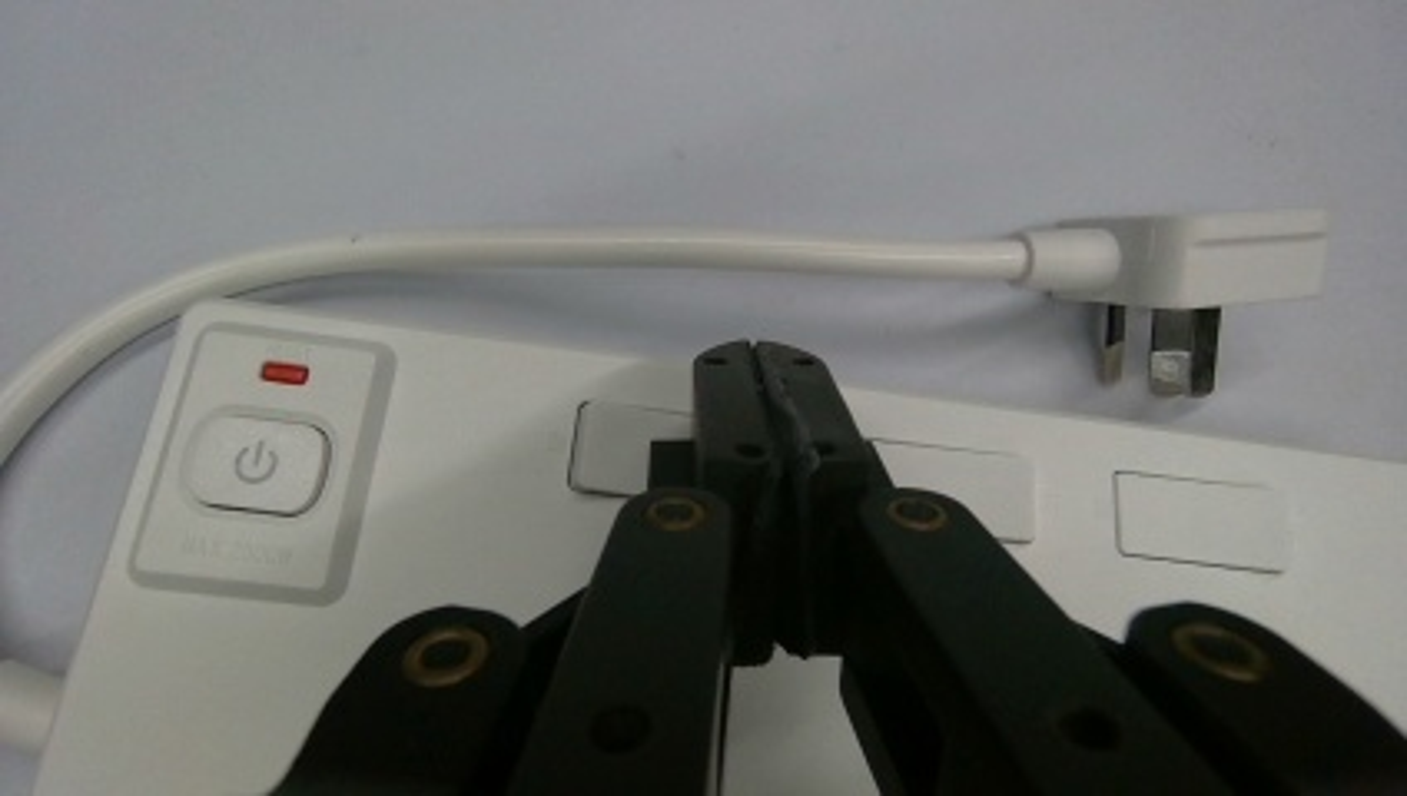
grip width for the power button	13 millimeters
the power button maximum length	19 millimeters
the plug at [1212, 260] depth value	120 millimeters
the power button distance from viewpoint	102 millimeters
